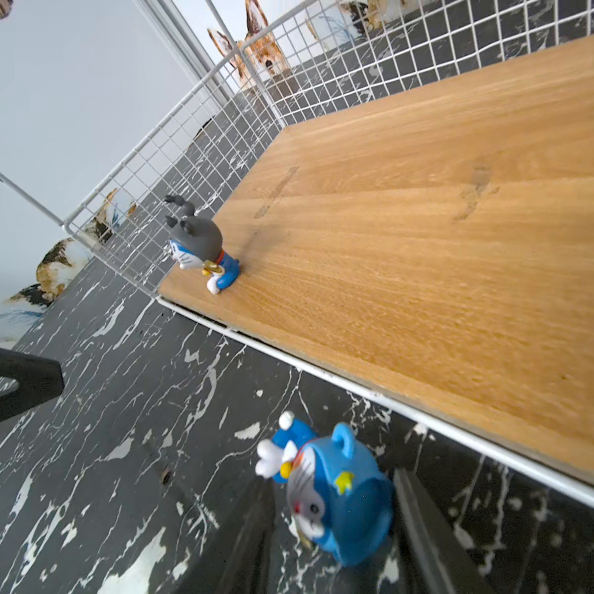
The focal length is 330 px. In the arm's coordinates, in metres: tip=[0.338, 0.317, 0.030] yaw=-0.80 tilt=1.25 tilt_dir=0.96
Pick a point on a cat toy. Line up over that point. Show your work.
Cat toy: at (195, 233)
Where the gripper would land: (337, 490)
Offset right in the picture ~ -0.069 m
Offset up in the picture ~ 0.116 m
Picture right, in the arm's axes = (cos(yaw), sin(yaw)) = (cos(-0.80), sin(-0.80)) = (0.697, -0.717)
Picture up, in the arm's axes = (-sin(yaw), cos(yaw)) = (0.717, 0.697)
Move = offset right * picture right + offset up * picture up = -0.069 * (0.697, -0.717) + 0.116 * (0.717, 0.697) = (0.035, 0.130) m
Goal = tip + move = (0.338, 0.317) + (0.035, 0.130) = (0.373, 0.447) m
Length of the move = sqrt(0.035**2 + 0.130**2) = 0.135 m
Lined up before moving (within 0.02 m)? 0.135 >= 0.02, so no
